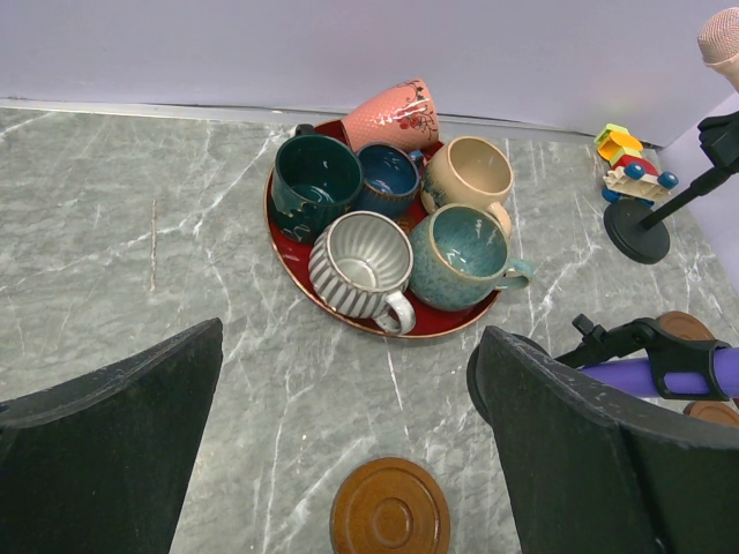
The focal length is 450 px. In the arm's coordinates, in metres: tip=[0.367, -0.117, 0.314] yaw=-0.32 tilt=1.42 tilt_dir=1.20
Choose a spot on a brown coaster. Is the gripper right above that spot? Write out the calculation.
Brown coaster: at (388, 508)
Spot straight below the gripper: (259, 463)
Error right in the picture ≈ 0.118 m
Error up in the picture ≈ -0.032 m
Picture right, in the arm's axes = (cos(yaw), sin(yaw)) = (cos(-0.32), sin(-0.32)) = (0.949, -0.315)
Picture up, in the arm's axes = (-sin(yaw), cos(yaw)) = (0.315, 0.949)
Move = error right * picture right + error up * picture up = 0.118 * (0.949, -0.315) + (-0.032) * (0.315, 0.949) = (0.102, -0.068) m
New position = tip + move = (0.367, -0.117) + (0.102, -0.068) = (0.469, -0.185) m
Distance to move = sqrt(0.102^2 + (-0.068)^2) = 0.123 m
Lined up (within 0.02 m)? 0.123 >= 0.02, so no
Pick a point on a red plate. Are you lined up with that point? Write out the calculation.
Red plate: at (432, 322)
Spot straight below the gripper: (259, 463)
Error right in the picture ≈ 0.165 m
Error up in the picture ≈ 0.152 m
Picture right, in the arm's axes = (cos(yaw), sin(yaw)) = (cos(-0.32), sin(-0.32)) = (0.949, -0.315)
Picture up, in the arm's axes = (-sin(yaw), cos(yaw)) = (0.315, 0.949)
Move = error right * picture right + error up * picture up = 0.165 * (0.949, -0.315) + 0.152 * (0.315, 0.949) = (0.204, 0.092) m
New position = tip + move = (0.367, -0.117) + (0.204, 0.092) = (0.571, -0.025) m
Distance to move = sqrt(0.204^2 + 0.092^2) = 0.224 m
Lined up (within 0.02 m)? 0.224 >= 0.02, so no
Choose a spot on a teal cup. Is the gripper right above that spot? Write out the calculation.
Teal cup: at (478, 242)
Spot straight below the gripper: (259, 463)
Error right in the picture ≈ 0.200 m
Error up in the picture ≈ 0.230 m
Picture right, in the arm's axes = (cos(yaw), sin(yaw)) = (cos(-0.32), sin(-0.32)) = (0.949, -0.315)
Picture up, in the arm's axes = (-sin(yaw), cos(yaw)) = (0.315, 0.949)
Move = error right * picture right + error up * picture up = 0.200 * (0.949, -0.315) + 0.230 * (0.315, 0.949) = (0.262, 0.155) m
New position = tip + move = (0.367, -0.117) + (0.262, 0.155) = (0.629, 0.038) m
Distance to move = sqrt(0.262^2 + 0.155^2) = 0.304 m
Lined up (within 0.02 m)? 0.304 >= 0.02, so no
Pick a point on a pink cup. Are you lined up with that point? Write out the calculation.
Pink cup: at (398, 118)
Spot straight below the gripper: (259, 463)
Error right in the picture ≈ 0.100 m
Error up in the picture ≈ 0.364 m
Picture right, in the arm's axes = (cos(yaw), sin(yaw)) = (cos(-0.32), sin(-0.32)) = (0.949, -0.315)
Picture up, in the arm's axes = (-sin(yaw), cos(yaw)) = (0.315, 0.949)
Move = error right * picture right + error up * picture up = 0.100 * (0.949, -0.315) + 0.364 * (0.315, 0.949) = (0.210, 0.314) m
New position = tip + move = (0.367, -0.117) + (0.210, 0.314) = (0.577, 0.197) m
Distance to move = sqrt(0.210^2 + 0.314^2) = 0.378 m
Lined up (within 0.02 m)? 0.378 >= 0.02, so no
